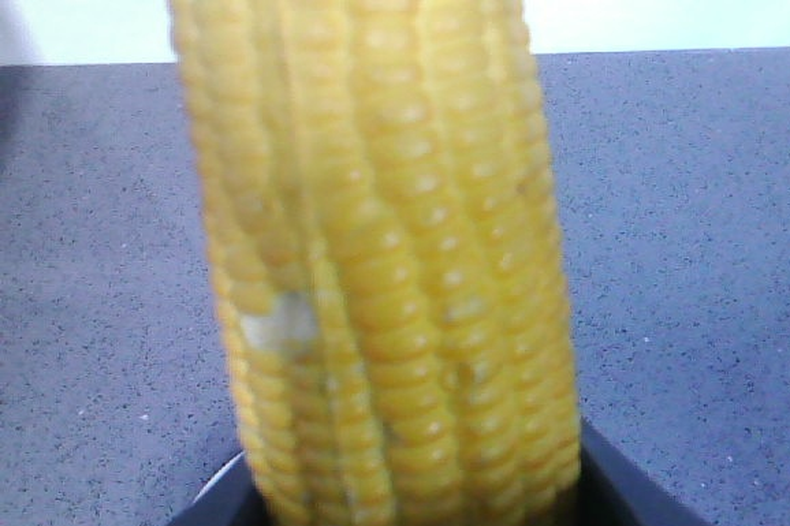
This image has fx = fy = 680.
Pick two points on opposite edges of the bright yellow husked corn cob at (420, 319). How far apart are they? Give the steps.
Physical span ≈ 4.6 cm
Opposite edges: (226, 345), (566, 301)
Span in the image = √((566 - 226)² + (345 - 301)²) = 343 px
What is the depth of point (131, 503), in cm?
39.1
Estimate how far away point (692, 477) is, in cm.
39.0
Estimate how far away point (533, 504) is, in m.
0.094
